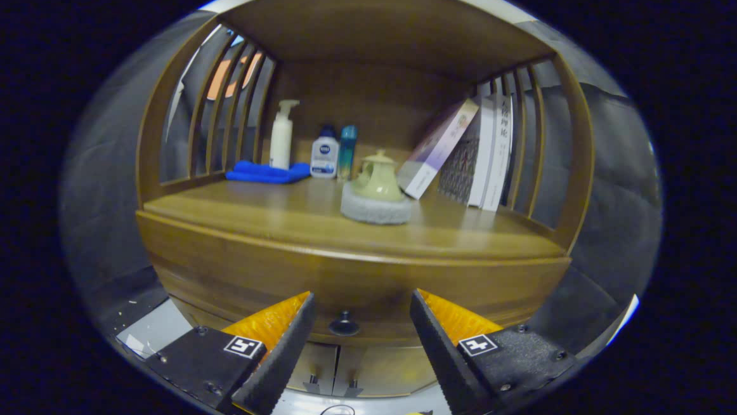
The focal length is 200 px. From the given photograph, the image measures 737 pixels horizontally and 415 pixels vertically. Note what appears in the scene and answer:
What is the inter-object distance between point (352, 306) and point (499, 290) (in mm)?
140

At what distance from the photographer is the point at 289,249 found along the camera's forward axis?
132mm

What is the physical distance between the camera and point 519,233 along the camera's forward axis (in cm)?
21.3

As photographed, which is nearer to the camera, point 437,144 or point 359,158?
point 437,144

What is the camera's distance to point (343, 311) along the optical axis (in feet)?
0.476

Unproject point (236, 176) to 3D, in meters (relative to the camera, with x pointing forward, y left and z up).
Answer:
(0.317, 0.242, 0.068)

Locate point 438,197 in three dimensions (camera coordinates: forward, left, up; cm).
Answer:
(39.0, -14.0, 2.3)

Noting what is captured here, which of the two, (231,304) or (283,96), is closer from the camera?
(231,304)

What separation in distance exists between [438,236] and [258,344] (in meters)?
0.167

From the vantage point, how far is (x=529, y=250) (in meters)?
0.161

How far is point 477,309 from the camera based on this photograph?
15.5 cm

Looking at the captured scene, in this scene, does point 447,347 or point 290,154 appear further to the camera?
point 290,154

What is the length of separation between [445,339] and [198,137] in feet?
1.292

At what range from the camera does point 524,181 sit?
269 millimetres

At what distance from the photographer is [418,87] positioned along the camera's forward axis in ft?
1.335

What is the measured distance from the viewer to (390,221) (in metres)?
0.187

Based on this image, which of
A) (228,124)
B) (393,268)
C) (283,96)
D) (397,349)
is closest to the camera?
(393,268)

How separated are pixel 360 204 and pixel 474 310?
0.542 ft

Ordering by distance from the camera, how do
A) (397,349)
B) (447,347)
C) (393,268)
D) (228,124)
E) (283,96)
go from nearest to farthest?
(447,347) → (393,268) → (397,349) → (228,124) → (283,96)

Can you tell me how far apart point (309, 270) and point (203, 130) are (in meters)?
1.002

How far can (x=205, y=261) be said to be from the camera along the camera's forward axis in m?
0.134

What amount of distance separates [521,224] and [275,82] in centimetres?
64.9

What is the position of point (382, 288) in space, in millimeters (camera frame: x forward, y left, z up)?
(141, -11, -69)
